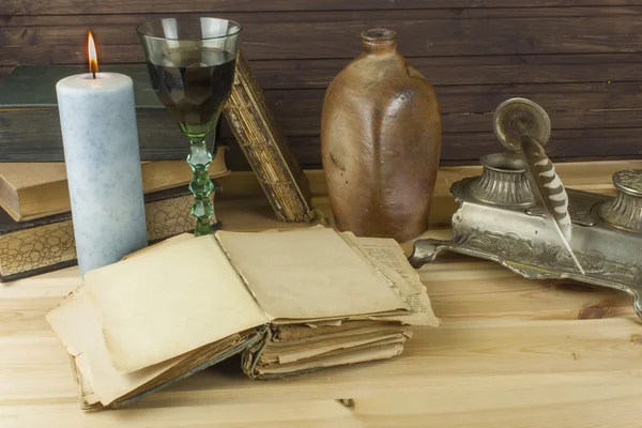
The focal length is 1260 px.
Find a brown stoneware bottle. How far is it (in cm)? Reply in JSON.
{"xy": [381, 142], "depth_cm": 117.1}
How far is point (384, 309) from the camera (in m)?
1.014
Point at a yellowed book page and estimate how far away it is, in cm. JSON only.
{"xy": [308, 275], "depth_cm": 105.2}
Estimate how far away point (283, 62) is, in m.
1.334
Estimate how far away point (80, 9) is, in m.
1.294
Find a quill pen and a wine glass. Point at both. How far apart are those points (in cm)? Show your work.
Quill pen: at (549, 189), depth ≈ 112.5 cm
Wine glass: at (193, 88), depth ≈ 108.5 cm
Difference in the image plane ≈ 32.6 cm
Depth difference = 112.5 - 108.5 = 4.0 cm
Total distance = sqrt(difference in the image plane^2 + depth difference^2) = sqrt(32.6^2 + 4.0^2) = 32.8 cm
